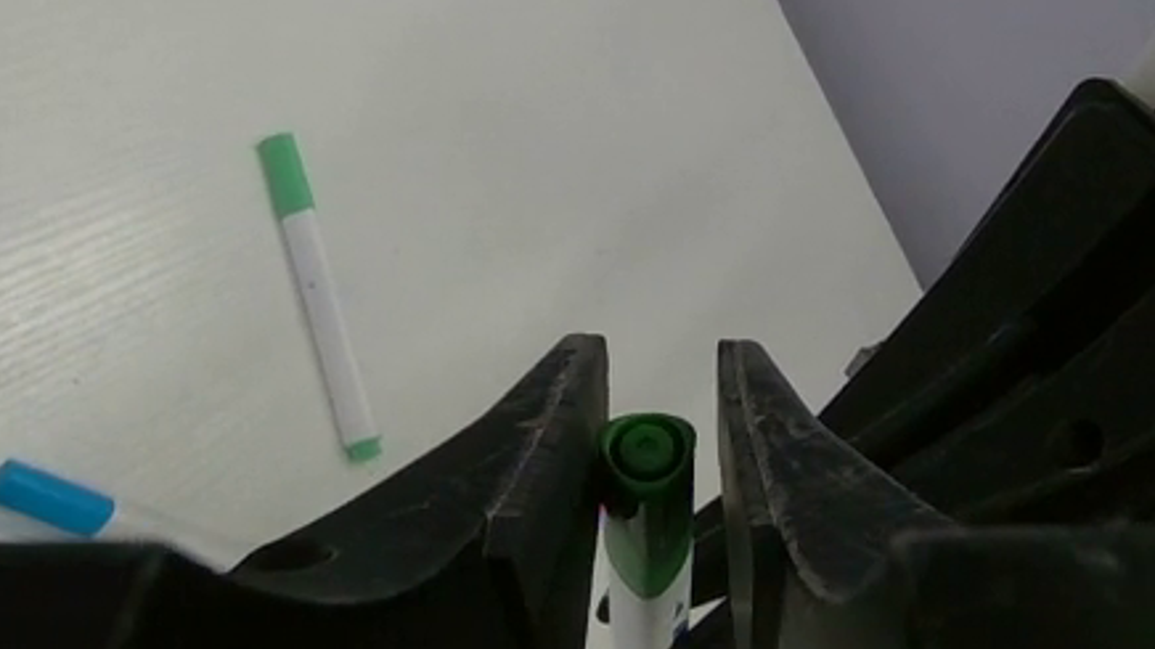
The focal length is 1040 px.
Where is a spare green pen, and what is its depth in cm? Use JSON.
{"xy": [319, 292], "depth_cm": 37.5}
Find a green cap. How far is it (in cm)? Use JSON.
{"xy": [647, 464], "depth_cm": 12.6}
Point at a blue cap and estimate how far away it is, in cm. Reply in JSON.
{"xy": [46, 496], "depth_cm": 28.5}
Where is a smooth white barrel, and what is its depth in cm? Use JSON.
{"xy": [650, 629], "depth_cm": 15.5}
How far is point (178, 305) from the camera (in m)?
0.336
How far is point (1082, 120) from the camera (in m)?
0.179
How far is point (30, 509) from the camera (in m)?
0.284
